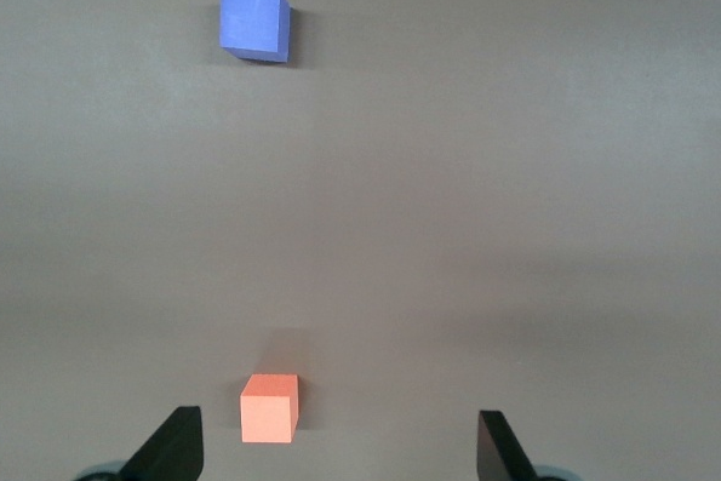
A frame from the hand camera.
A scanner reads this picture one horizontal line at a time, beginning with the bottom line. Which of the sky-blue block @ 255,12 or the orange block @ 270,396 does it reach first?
the orange block
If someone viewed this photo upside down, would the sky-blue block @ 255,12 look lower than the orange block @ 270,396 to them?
yes
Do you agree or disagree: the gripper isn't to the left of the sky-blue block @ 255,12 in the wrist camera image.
agree
